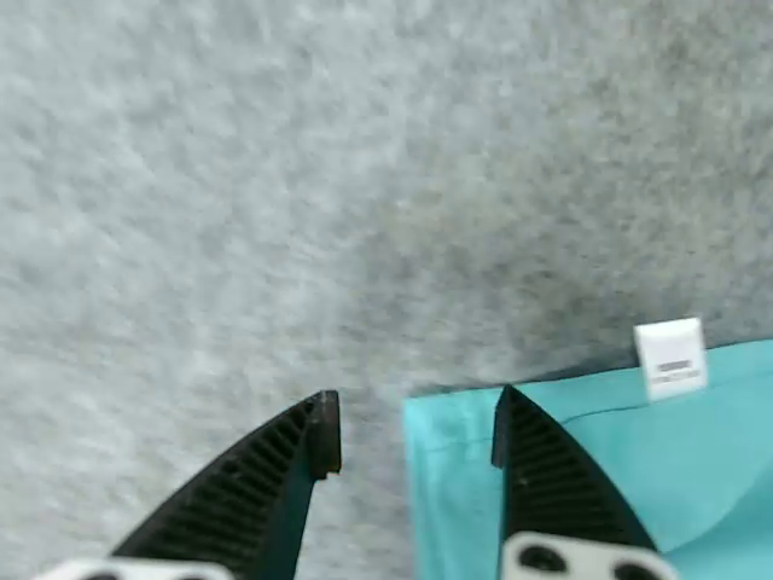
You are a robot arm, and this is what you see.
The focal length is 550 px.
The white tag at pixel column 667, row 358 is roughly 0.016 meters across.
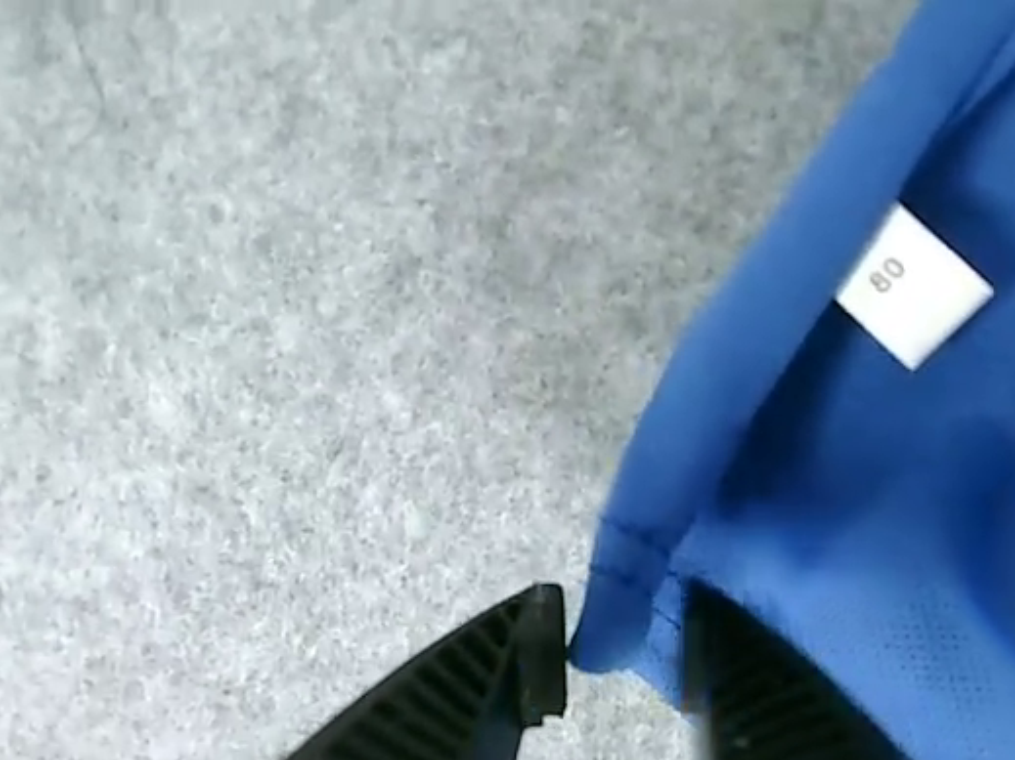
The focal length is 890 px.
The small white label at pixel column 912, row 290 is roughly 0.016 meters across.
